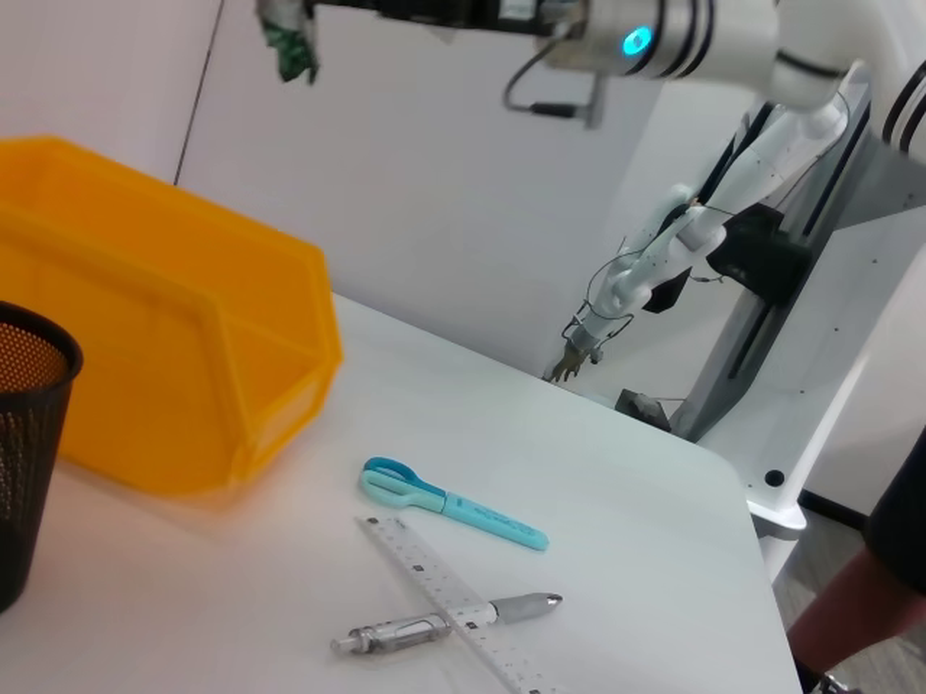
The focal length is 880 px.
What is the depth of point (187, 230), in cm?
53.3
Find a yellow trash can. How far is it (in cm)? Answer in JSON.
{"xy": [188, 363], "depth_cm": 41.5}
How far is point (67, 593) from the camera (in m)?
0.38
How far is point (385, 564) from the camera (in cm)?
47.7
